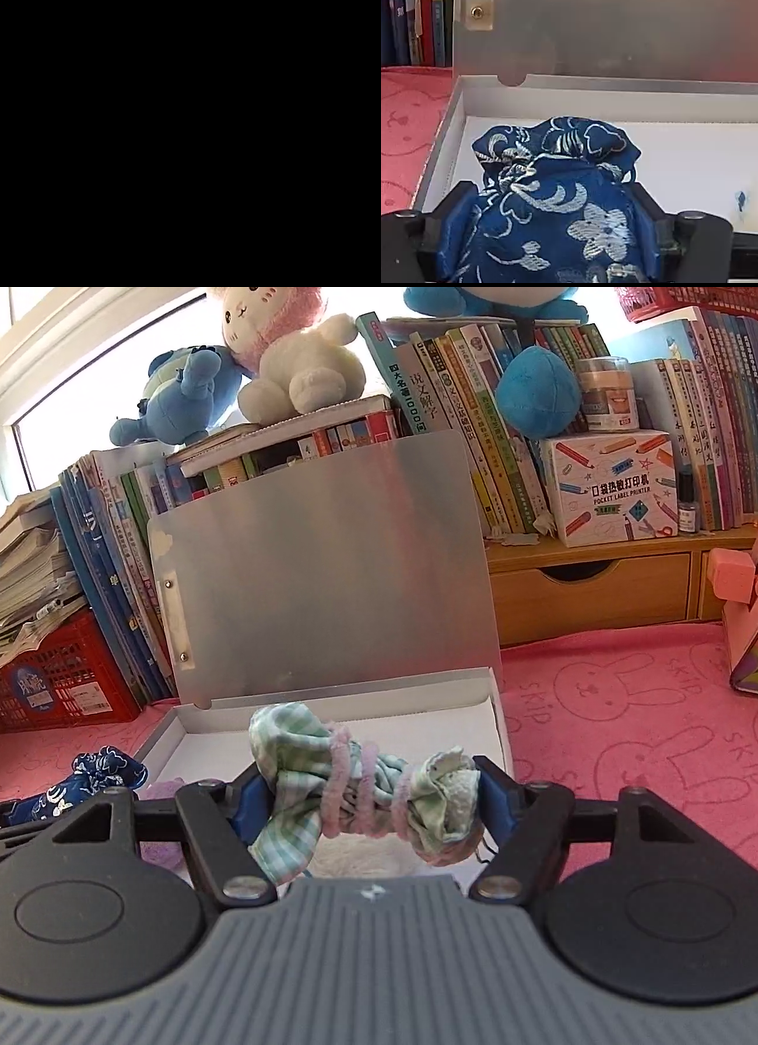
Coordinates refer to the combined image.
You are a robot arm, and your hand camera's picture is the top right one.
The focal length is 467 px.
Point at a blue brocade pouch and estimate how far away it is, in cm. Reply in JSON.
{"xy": [550, 221], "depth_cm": 11.9}
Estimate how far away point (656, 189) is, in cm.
26.8
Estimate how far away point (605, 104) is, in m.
0.32
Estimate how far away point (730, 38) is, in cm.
35.3
